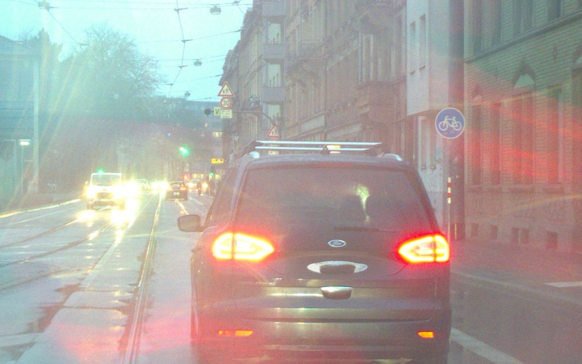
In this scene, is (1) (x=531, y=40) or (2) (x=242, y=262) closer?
(2) (x=242, y=262)

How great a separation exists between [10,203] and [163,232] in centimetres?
5525

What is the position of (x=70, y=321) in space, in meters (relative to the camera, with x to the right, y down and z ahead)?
(-1.45, 0.91, 9.61)

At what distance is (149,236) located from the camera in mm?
9504

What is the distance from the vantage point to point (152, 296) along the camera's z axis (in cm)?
961

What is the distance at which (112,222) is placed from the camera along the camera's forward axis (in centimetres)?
960

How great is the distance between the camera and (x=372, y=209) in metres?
9.65

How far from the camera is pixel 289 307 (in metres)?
9.56

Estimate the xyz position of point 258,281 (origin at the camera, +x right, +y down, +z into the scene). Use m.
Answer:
(-0.21, 0.65, 9.67)

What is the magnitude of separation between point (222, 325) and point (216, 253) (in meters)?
0.47

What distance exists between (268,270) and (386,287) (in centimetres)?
78

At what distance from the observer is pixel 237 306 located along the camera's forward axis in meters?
9.59

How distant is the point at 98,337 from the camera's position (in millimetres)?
9516

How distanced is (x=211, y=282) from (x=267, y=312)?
0.42 m

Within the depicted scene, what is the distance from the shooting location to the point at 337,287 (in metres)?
9.59

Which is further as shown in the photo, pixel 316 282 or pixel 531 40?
pixel 531 40

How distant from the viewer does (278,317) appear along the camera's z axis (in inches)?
379

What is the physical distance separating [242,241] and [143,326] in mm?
853

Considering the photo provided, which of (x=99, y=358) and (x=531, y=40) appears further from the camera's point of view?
(x=531, y=40)

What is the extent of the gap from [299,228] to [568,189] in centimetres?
2058

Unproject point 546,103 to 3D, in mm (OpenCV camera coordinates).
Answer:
(5529, -1696, 32122)
